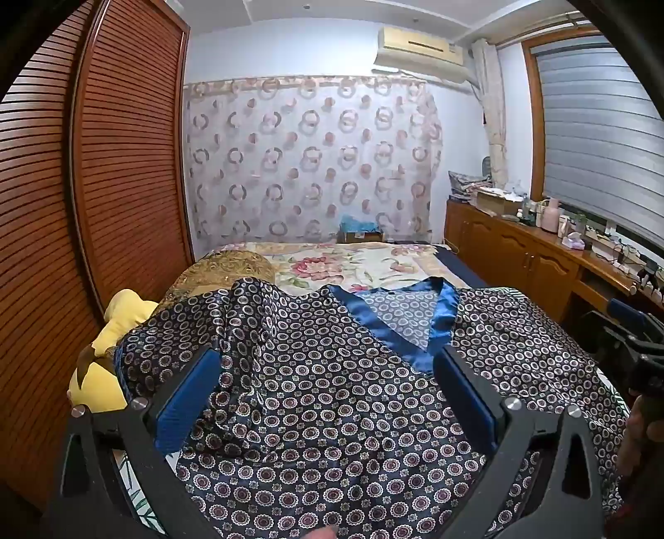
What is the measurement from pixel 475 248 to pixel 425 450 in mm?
1986

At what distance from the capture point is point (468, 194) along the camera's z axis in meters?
1.847

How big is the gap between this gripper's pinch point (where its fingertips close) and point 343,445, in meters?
0.140

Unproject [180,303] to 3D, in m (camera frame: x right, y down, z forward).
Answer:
(-0.195, 0.035, 0.304)

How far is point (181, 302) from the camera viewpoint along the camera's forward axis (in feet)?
1.001

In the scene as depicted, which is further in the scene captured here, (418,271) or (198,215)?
(198,215)

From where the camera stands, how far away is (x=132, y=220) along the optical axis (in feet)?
2.425

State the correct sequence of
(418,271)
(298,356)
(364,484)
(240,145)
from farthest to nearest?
(240,145)
(418,271)
(298,356)
(364,484)

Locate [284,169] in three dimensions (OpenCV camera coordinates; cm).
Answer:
(-35.0, -90.8, 200.4)

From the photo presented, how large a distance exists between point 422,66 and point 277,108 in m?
1.311

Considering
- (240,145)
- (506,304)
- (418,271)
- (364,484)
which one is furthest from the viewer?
(240,145)

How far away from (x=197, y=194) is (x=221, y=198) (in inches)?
9.90

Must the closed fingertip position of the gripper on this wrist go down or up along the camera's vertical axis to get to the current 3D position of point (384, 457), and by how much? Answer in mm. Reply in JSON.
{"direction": "down", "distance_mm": 129}

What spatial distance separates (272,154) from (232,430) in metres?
2.138

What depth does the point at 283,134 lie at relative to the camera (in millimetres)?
1876

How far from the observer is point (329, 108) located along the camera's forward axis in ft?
5.900

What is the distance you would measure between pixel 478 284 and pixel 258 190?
1814 millimetres

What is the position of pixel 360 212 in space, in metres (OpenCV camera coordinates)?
(0.305, -0.566, 2.175)

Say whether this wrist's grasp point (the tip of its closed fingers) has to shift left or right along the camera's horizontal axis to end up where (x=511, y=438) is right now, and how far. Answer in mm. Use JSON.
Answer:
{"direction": "right", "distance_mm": 51}

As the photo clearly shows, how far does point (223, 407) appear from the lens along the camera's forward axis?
21.0 centimetres

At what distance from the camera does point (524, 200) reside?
1.479 metres

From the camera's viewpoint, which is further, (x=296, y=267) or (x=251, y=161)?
(x=251, y=161)

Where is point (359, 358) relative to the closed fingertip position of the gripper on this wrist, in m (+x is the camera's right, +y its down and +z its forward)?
(0.044, 0.069, 0.187)

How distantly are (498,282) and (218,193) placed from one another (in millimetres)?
2373

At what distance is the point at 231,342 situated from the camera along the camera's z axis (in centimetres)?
26.4

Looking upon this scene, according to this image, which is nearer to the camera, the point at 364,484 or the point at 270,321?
the point at 364,484

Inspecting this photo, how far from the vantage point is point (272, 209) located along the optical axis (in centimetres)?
213.5
